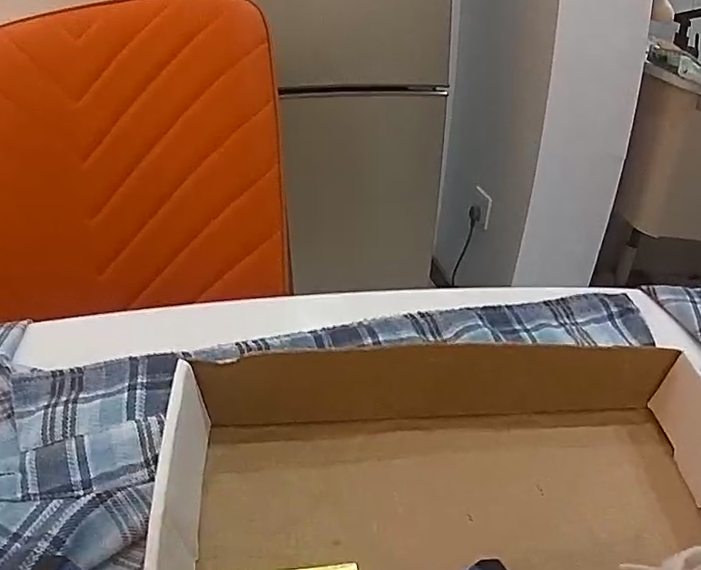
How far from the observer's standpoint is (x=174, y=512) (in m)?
0.163

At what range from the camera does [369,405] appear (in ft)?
0.769

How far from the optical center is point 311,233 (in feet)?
3.316

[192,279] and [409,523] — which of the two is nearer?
[409,523]

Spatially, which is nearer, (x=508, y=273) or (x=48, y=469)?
(x=48, y=469)

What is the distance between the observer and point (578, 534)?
200mm

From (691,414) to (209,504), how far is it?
0.746ft

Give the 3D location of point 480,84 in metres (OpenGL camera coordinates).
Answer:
(0.329, 0.505, -1.304)

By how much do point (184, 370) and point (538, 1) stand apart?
1.113 meters

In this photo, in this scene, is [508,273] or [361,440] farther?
[508,273]

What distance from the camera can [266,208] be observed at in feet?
1.508

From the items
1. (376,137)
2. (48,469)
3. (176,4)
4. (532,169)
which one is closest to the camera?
(48,469)

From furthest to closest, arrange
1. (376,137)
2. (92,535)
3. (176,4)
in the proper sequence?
(376,137) > (176,4) > (92,535)

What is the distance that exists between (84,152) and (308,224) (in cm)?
56.5

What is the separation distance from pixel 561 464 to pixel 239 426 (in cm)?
14.5

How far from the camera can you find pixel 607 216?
1.224 meters

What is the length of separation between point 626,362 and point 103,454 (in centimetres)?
24.5

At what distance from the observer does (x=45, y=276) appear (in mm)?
496

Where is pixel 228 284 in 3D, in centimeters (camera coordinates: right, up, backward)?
(-10.5, 0.2, -47.7)

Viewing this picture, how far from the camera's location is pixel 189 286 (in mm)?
490

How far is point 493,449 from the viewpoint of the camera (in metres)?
0.233

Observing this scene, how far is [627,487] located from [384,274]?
2.907 feet

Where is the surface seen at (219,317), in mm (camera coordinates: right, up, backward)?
(-75, -18, -316)
